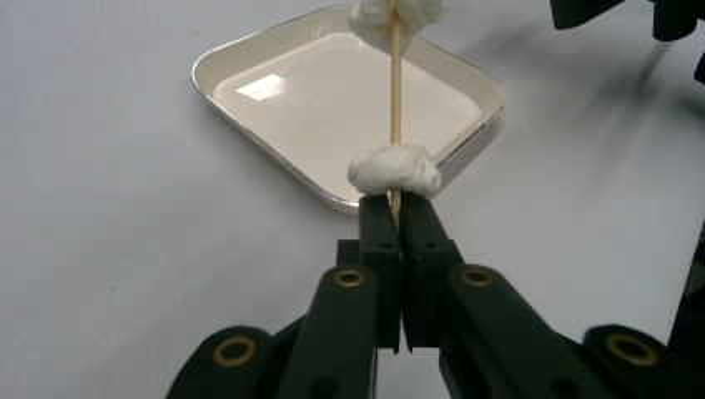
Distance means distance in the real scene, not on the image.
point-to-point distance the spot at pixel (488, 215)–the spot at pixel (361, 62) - 0.143m
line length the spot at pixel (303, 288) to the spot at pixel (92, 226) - 0.098m
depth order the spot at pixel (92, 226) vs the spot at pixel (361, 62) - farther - the spot at pixel (361, 62)
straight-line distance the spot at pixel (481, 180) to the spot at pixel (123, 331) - 0.184m
